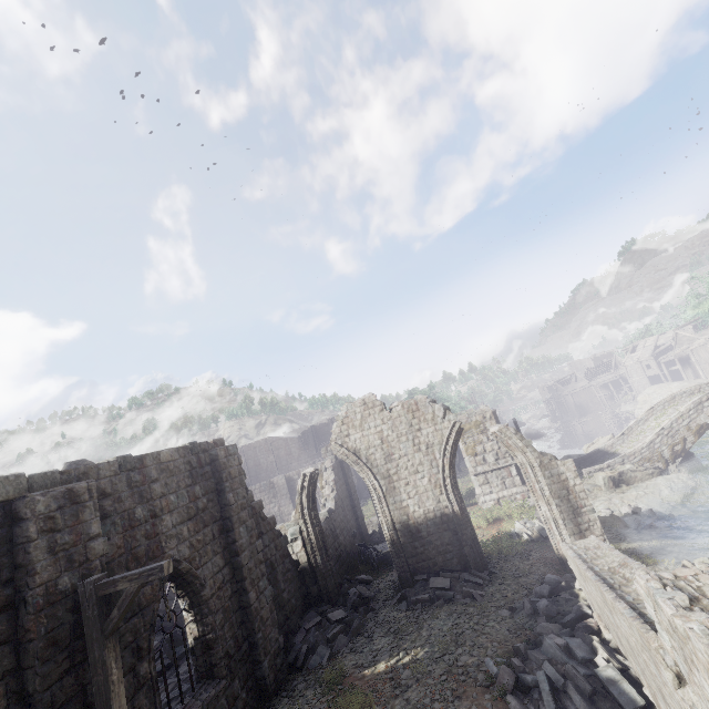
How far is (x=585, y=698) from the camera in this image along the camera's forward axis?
6.34 m

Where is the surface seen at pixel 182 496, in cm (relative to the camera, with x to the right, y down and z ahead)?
(-470, 388, 967)

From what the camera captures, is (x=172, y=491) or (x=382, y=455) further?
(x=382, y=455)

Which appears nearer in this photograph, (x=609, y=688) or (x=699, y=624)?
(x=699, y=624)

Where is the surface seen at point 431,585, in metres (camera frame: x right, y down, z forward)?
(2.76, 8.28, 12.71)

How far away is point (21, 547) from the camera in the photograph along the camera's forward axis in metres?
5.80

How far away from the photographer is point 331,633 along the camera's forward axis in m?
11.7

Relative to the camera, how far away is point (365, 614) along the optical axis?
511 inches

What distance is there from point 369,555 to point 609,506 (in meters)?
13.1

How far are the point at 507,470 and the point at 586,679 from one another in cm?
1722

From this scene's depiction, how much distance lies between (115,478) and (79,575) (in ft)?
6.81

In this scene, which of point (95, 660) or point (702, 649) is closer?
point (702, 649)

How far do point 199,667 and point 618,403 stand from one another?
85858 mm

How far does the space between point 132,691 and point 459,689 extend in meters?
6.70

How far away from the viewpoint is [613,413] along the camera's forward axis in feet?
213

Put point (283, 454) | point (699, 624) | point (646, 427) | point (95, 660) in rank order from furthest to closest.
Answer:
1. point (283, 454)
2. point (646, 427)
3. point (95, 660)
4. point (699, 624)

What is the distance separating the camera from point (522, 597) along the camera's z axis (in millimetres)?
11266

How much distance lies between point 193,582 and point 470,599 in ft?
28.5

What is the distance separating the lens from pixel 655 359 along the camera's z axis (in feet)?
197

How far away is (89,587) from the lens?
5652mm

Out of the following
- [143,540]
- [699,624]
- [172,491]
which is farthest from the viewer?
[172,491]

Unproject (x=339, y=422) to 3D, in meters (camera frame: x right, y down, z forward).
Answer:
(-0.64, 2.92, 15.20)

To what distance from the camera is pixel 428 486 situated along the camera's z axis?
14.1 metres
